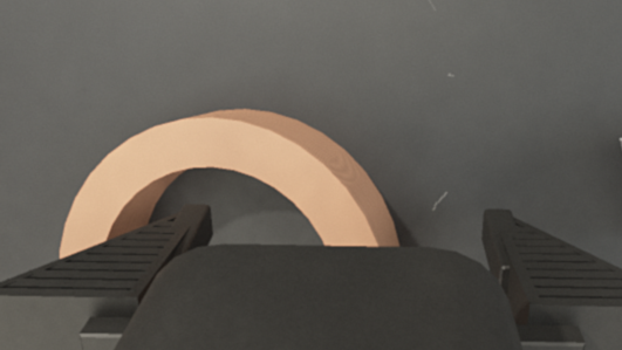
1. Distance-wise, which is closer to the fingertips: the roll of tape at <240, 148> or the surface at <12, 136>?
the roll of tape
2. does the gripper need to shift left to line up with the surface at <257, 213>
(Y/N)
Y
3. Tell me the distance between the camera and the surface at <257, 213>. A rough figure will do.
21 cm
